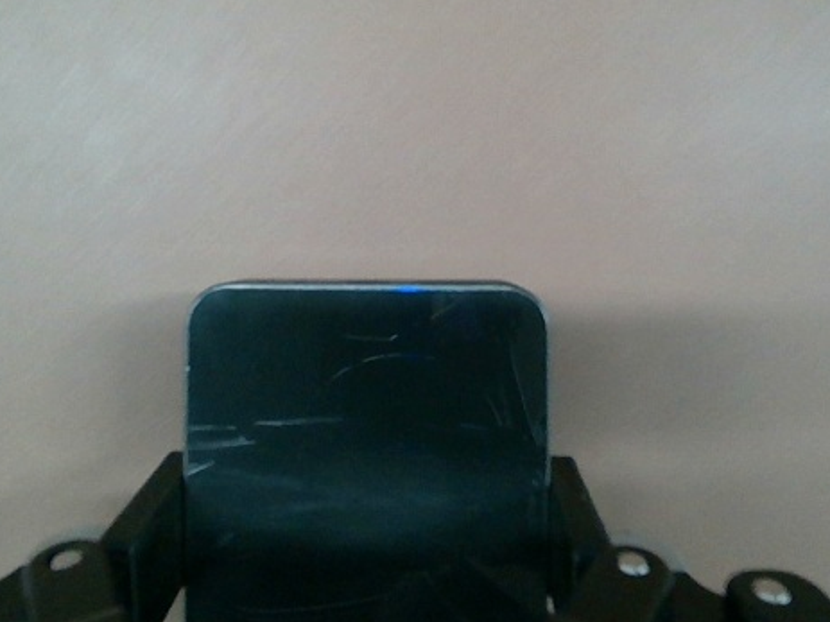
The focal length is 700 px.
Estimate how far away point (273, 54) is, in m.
0.173
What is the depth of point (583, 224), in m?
0.183
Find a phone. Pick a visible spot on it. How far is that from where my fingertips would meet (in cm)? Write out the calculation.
Where the fingertips would meet: pixel (376, 483), depth ~ 16.4 cm
Phone: pixel (368, 416), depth ~ 13.7 cm
Forward = object depth - fingertip depth = 13.7 - 16.4 = -2.7 cm
Right of the fingertips ~ 0.0 cm
Down from the fingertips ~ -2.3 cm
Total distance = sqrt(forward**2 + right**2 + down**2) = sqrt((-2.7)**2 + 0.0**2 + (-2.3)**2) = 3.5 cm
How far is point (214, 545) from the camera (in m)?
0.136
